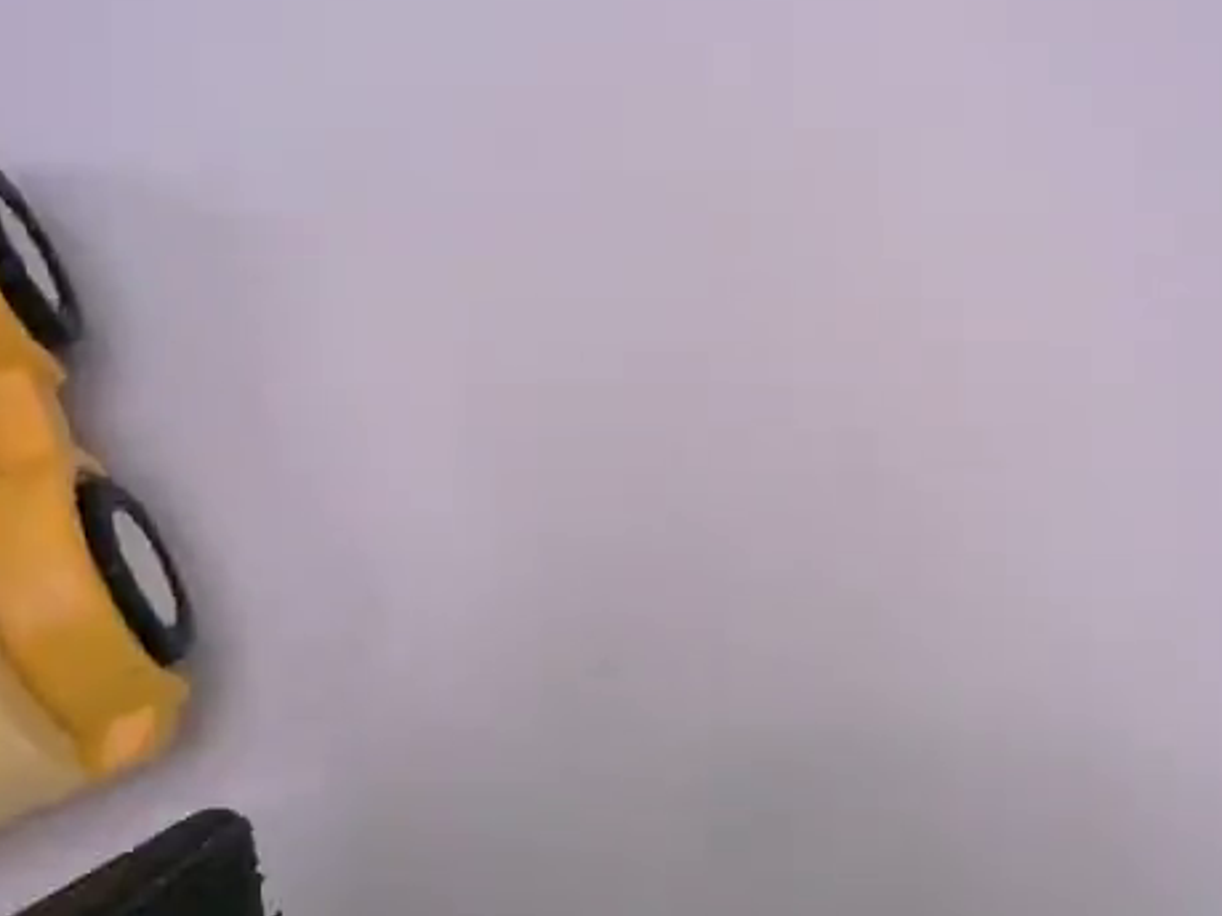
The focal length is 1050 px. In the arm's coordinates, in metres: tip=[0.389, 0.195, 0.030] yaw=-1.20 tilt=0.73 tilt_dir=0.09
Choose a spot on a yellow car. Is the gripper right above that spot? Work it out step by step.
Yellow car: pixel (43, 600)
Spot straight below the gripper: (654, 815)
Gap right in the image ≈ -0.076 m
Gap up in the image ≈ 0.027 m
Image right, in the arm's axes = (cos(yaw), sin(yaw)) = (cos(-1.20), sin(-1.20)) = (0.362, -0.932)
Image up, in the arm's axes = (-sin(yaw), cos(yaw)) = (0.932, 0.362)
Move = gap right × image right + gap up × image up = -0.076 × (0.362, -0.932) + 0.027 × (0.932, 0.362) = (-0.002, 0.081) m
New position = tip + move = (0.389, 0.195) + (-0.002, 0.081) = (0.387, 0.276) m
Distance to move = √((-0.002)² + 0.081²) = 0.081 m
Lined up (within 0.02 m)? 0.081 ≥ 0.02, so no
